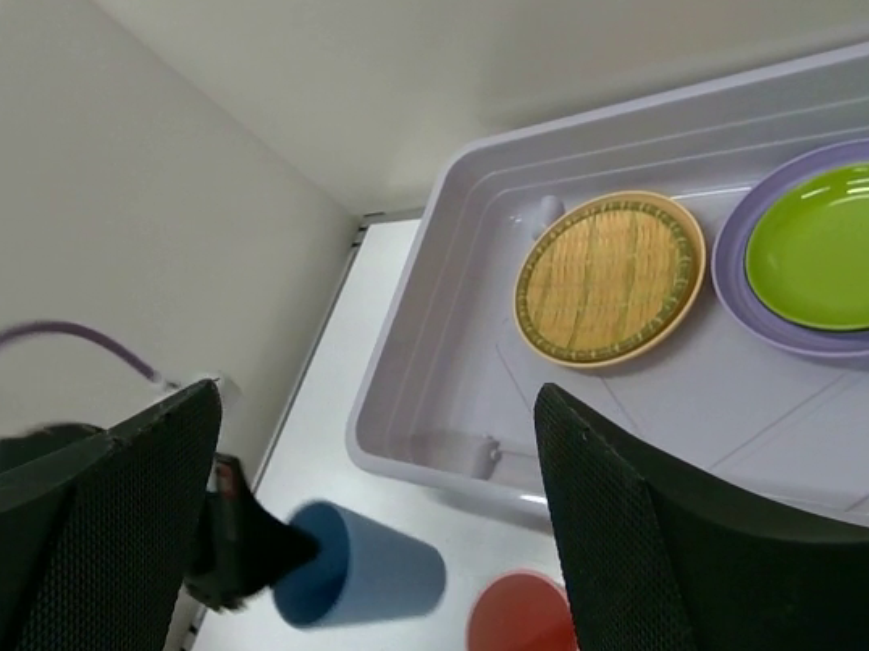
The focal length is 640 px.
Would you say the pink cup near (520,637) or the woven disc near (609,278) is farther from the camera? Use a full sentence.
Depth comparison of the pink cup near (520,637) and the woven disc near (609,278): the farther is the woven disc.
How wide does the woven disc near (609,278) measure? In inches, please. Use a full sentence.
The breadth of the woven disc near (609,278) is about 7.6 inches.
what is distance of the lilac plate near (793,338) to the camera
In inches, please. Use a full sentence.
The lilac plate near (793,338) is at a depth of 19.5 inches.
